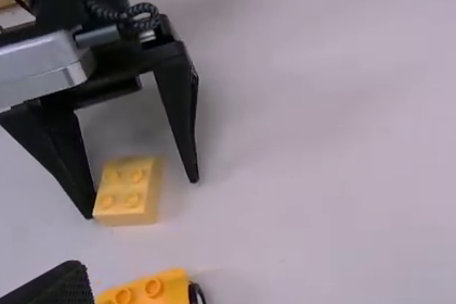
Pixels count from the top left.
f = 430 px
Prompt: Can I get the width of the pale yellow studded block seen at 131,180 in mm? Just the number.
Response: 36

